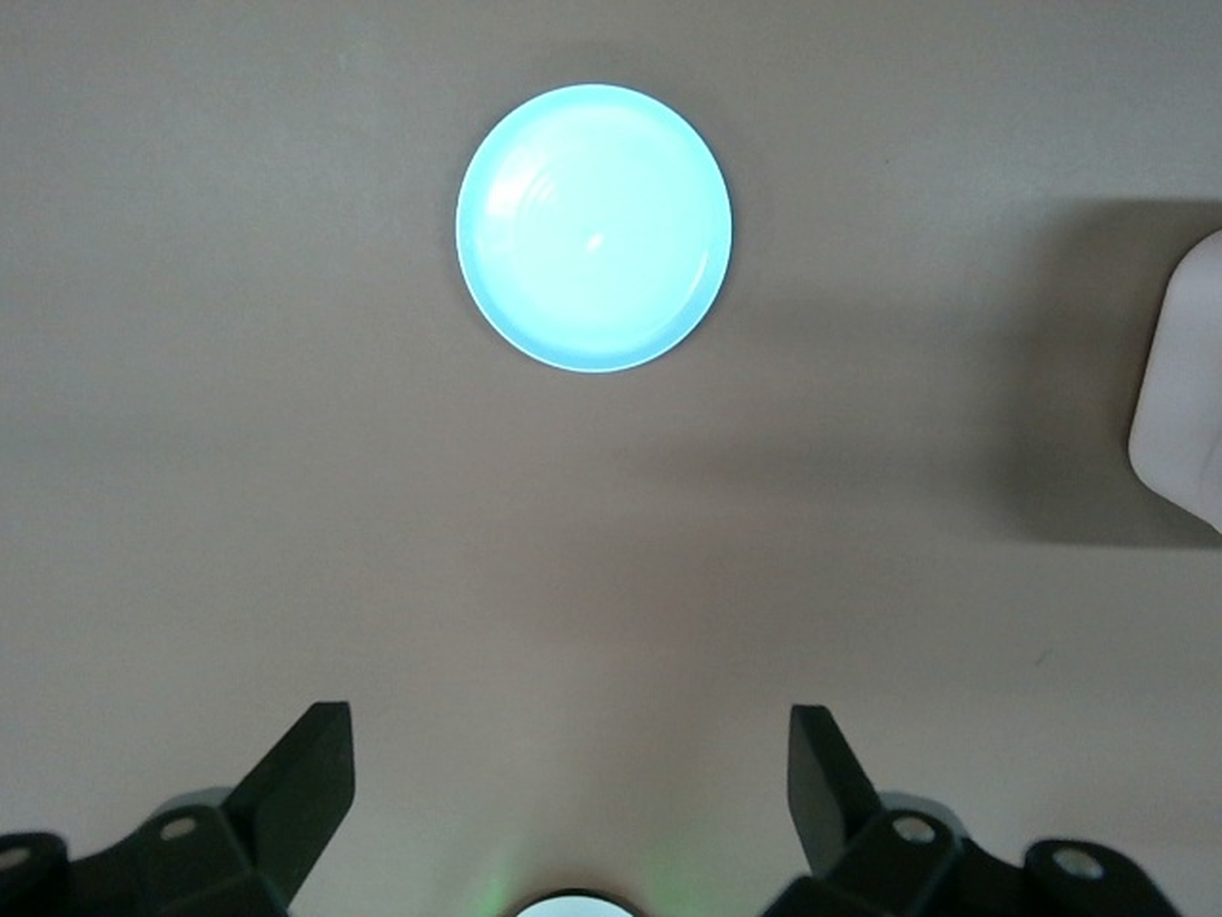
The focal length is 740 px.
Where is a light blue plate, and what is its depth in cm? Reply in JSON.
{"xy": [592, 199], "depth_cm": 50.1}
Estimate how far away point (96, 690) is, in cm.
62.0
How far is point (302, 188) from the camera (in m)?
0.505
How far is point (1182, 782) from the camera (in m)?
0.649
